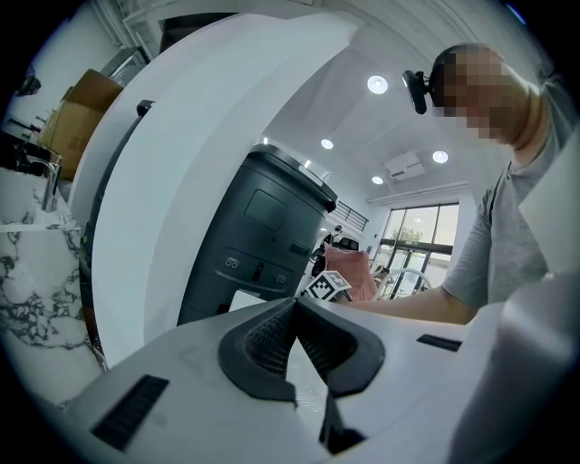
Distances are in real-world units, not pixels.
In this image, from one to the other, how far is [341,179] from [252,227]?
725.2 centimetres

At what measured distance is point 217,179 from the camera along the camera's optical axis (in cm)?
33.3

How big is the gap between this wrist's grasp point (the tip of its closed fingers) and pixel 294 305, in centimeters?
1.3

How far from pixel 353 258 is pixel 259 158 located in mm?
959

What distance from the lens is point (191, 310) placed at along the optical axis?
1.462 feet

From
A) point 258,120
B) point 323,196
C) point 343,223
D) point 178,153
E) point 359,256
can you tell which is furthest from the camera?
point 343,223

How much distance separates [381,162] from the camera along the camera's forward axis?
190.25 inches

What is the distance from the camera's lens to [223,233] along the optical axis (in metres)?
0.493

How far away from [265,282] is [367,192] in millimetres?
7924

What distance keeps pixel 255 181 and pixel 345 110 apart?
17.480 ft

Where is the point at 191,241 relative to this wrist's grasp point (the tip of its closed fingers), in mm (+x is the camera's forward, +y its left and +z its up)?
(239, 302, 27)

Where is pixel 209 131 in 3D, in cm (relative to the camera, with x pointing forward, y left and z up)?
(20.2, 15.6, 19.2)

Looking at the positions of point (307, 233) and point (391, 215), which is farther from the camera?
point (391, 215)

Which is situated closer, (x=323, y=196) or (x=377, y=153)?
(x=323, y=196)

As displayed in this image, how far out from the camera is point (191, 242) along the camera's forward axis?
0.351 m

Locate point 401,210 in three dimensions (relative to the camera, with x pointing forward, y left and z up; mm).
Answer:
(5231, -4987, 996)

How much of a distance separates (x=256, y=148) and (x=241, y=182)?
14.9 cm

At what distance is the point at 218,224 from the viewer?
489 millimetres

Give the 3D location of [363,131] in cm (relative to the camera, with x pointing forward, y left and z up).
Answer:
(401.4, -261.8, 369.2)

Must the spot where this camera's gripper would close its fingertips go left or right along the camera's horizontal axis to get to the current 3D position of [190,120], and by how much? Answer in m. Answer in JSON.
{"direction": "left", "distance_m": 0.209}

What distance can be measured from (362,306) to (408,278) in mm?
5333

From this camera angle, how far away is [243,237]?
0.518m

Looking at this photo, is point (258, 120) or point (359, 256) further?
point (359, 256)

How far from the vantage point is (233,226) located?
50.2 cm

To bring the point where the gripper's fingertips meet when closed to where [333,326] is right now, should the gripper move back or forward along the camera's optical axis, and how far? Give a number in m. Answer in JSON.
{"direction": "back", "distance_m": 0.043}

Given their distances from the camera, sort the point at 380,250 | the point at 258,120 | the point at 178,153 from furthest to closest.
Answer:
the point at 380,250 > the point at 258,120 > the point at 178,153

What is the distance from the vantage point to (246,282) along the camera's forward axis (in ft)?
1.760
